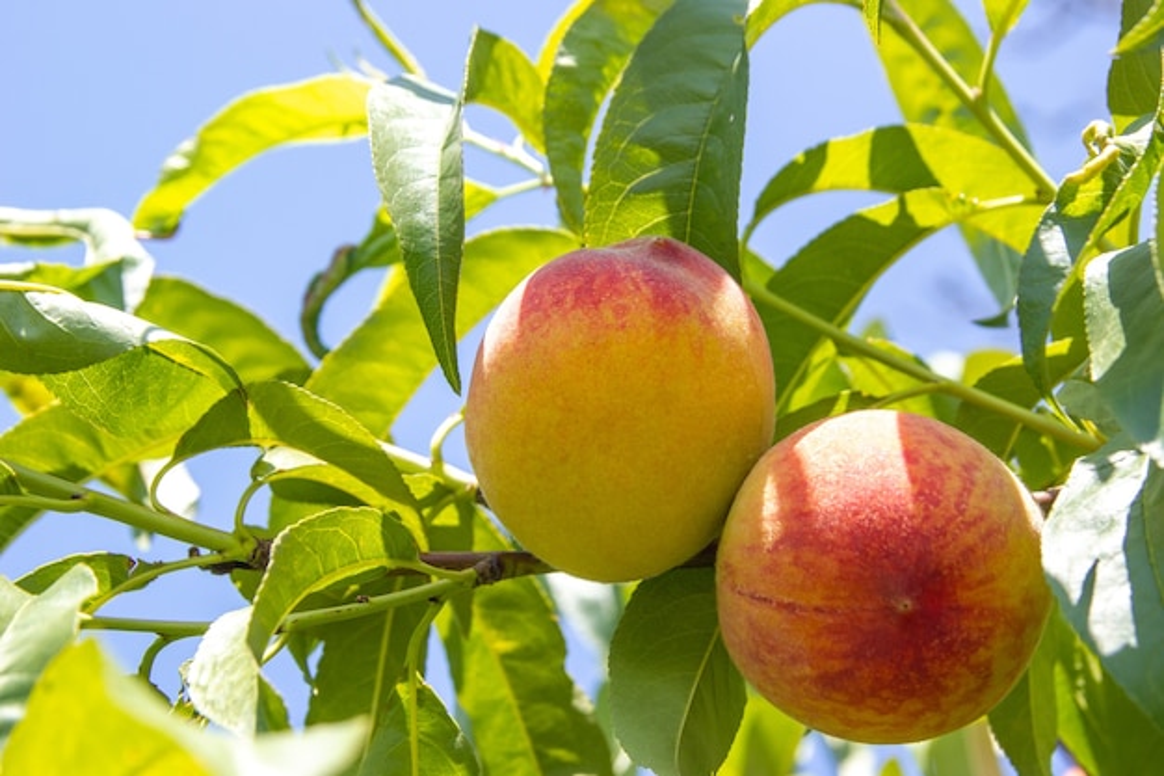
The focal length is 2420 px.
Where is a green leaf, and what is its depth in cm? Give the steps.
Pixel: (424, 196)
Edge pixels: (406, 77), (454, 389)
Apparent size = √((454 - 406)² + (389 - 77)²) = 316 px
Physical size ≈ 6.8 cm
Distance = focal length · physical size / apparent size = 2420 · 6.8 / 316 = 52.1 cm
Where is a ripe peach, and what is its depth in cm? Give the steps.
Pixel: (618, 408)
Edge pixels: (562, 568), (674, 240)
Apparent size = √((674 - 562)² + (568 - 240)²) = 347 px
Physical size ≈ 7.4 cm
Distance = focal length · physical size / apparent size = 2420 · 7.4 / 347 = 51.6 cm
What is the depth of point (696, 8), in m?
0.567
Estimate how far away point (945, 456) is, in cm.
50.1
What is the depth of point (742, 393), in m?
0.523
